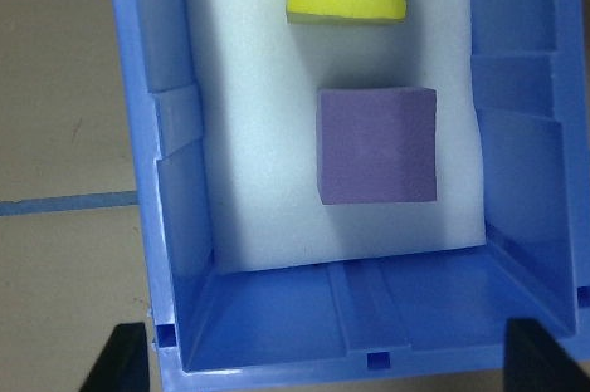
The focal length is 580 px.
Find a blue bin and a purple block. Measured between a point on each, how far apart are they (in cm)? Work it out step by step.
Blue bin: pixel (425, 313), depth ≈ 30.3 cm
Purple block: pixel (375, 132), depth ≈ 30.2 cm
Difference in the image plane ≈ 9.8 cm
Depth difference = 30.3 − 30.2 = 0.1 cm
Straight-line distance = √(difference in the image plane² + depth difference²) = √(9.8² + 0.1²) = 9.8 cm
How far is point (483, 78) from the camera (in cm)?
34.2
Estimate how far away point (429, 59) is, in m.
0.360
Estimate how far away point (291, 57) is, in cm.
36.1
